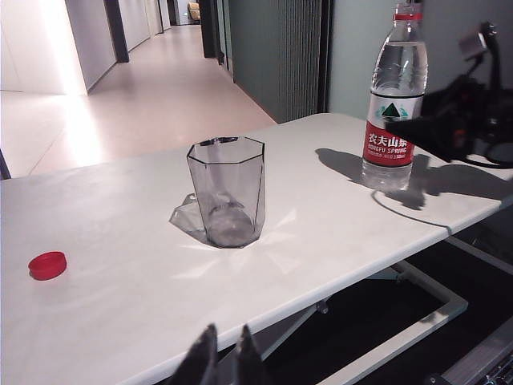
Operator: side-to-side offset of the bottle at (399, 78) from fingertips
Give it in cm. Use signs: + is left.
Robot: -16.7
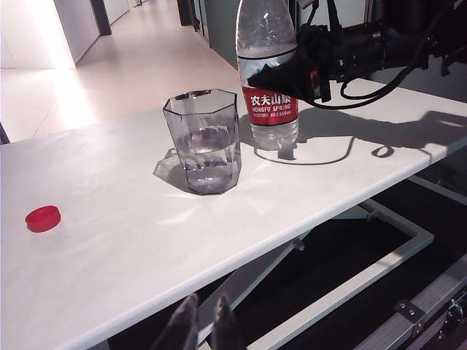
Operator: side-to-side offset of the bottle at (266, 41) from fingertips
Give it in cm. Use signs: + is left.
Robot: -3.7
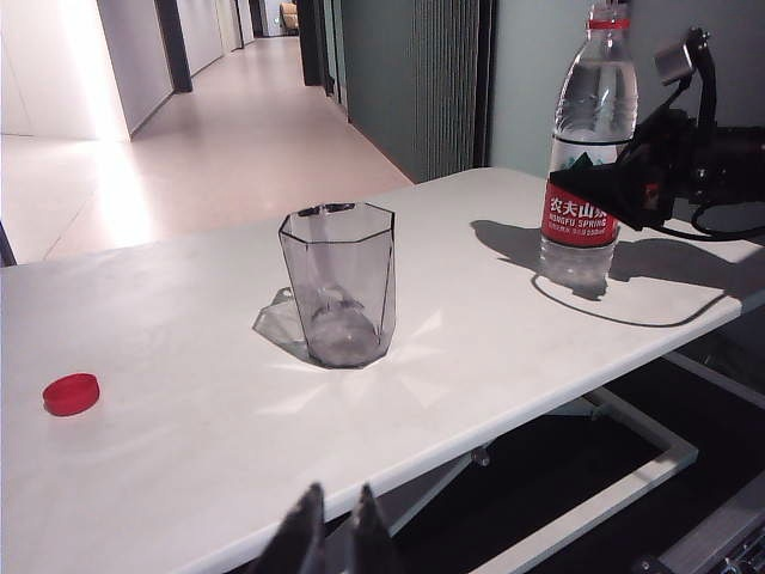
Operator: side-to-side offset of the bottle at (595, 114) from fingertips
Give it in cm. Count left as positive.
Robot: -16.7
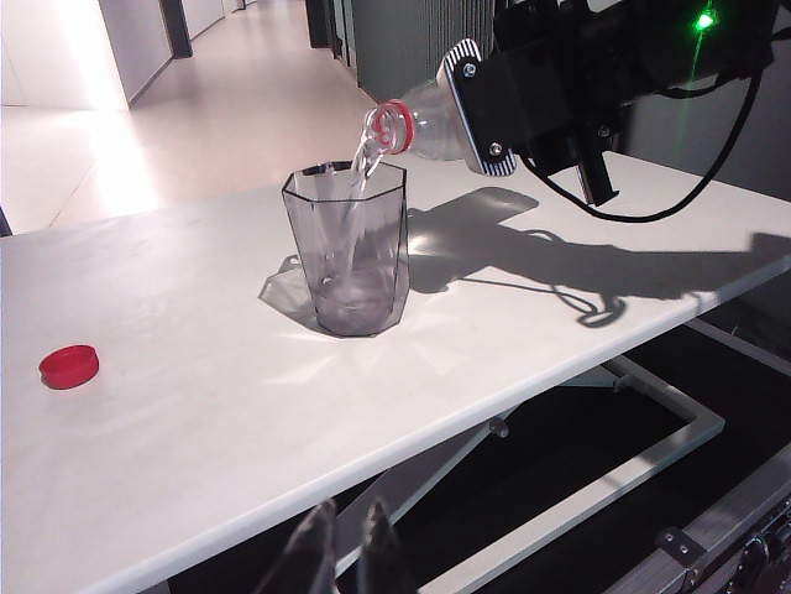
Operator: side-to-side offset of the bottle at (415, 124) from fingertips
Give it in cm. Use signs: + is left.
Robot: -1.3
